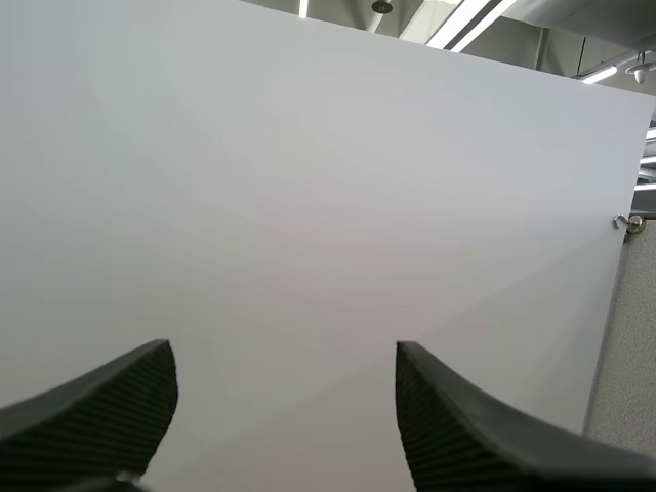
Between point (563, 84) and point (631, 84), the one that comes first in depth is point (563, 84).
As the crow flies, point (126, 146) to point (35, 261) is 156 mm.
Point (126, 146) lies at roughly 415 mm from the camera.
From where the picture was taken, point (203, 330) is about 443 mm away.
